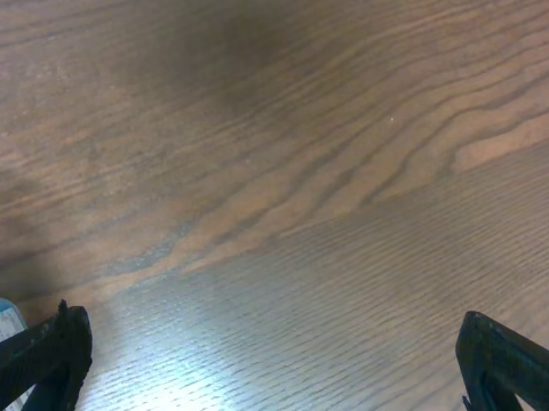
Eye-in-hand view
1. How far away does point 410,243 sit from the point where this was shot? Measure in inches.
It's about 11.2 inches away.
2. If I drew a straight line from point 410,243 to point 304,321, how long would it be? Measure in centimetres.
Roughly 10.0 centimetres in a straight line.
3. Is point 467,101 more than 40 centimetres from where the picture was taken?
no
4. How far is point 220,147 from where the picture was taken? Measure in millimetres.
Around 273 millimetres.
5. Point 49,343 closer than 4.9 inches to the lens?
yes
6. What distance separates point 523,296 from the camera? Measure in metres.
Point 523,296 sits about 0.292 metres away.
